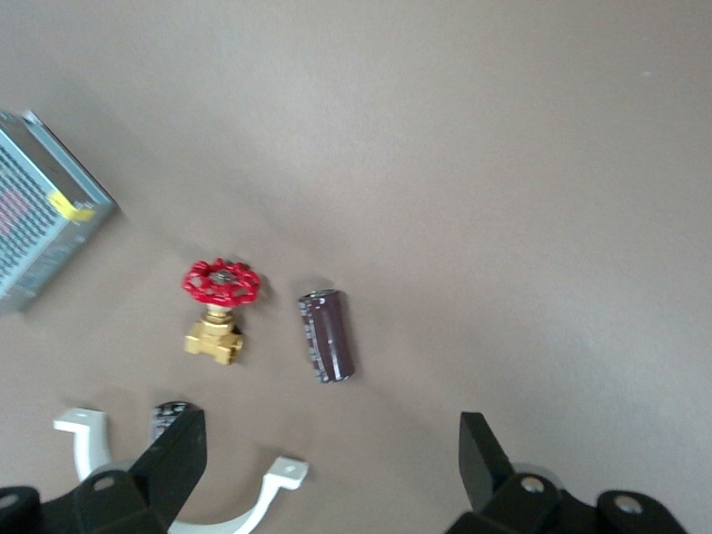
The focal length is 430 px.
How far apart, point to point, are the small brass valve near x=219, y=313 and the printed label near x=11, y=211? A rough figure will do. Reply in plain English.
Answer: My estimate is 16 cm.
Say how far pixel x=73, y=364 is from the capacitor near x=327, y=336. A rough figure will do. Reply in plain English.
Answer: Best guess: 22 cm.
What distance is the small brass valve near x=219, y=313 from the camera at? A rough figure will do. Reply in plain English.
Answer: Somewhere near 31 cm.
Estimate how far from the lens pixel x=391, y=435 is. A rough figure will do. Reply in plain English.
Answer: It's roughly 33 cm from the lens.
What's the distance to the capacitor near x=327, y=336 from the camera position? A rough figure will do. Reply in plain English.
Answer: About 30 cm.
Find the distance between pixel x=611, y=215 and the camera. A rough figure will do. Reply in plain English.
Answer: Pixel x=611, y=215 sits about 29 cm away.
Checking: how far is the printed label near x=11, y=211 from my camera right now? A rough figure will do. Reply in plain English.
Answer: Close to 30 cm.
